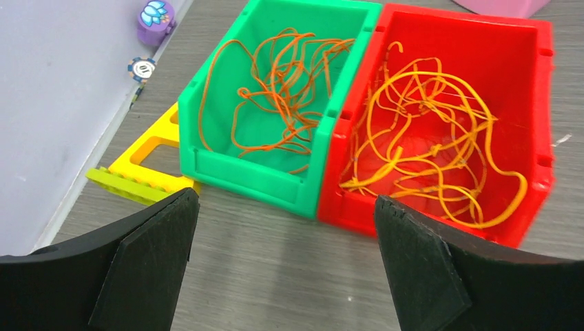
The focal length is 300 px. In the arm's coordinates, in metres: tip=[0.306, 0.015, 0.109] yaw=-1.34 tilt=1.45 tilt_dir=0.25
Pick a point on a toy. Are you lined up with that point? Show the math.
Toy: pixel (157, 23)
Spot straight below the gripper: (305, 257)
Offset right in the picture ≈ -0.197 m
Offset up in the picture ≈ 0.326 m
Picture right, in the arm's axes = (cos(yaw), sin(yaw)) = (cos(-1.34), sin(-1.34)) = (0.229, -0.973)
Picture up, in the arm's axes = (-sin(yaw), cos(yaw)) = (0.973, 0.229)
Move = offset right × picture right + offset up × picture up = -0.197 × (0.229, -0.973) + 0.326 × (0.973, 0.229) = (0.272, 0.266) m
New position = tip + move = (0.306, 0.015) + (0.272, 0.266) = (0.578, 0.281) m
Distance to move = √(0.272² + 0.266²) = 0.380 m
Lined up (within 0.02 m)? 0.380 ≥ 0.02, so no
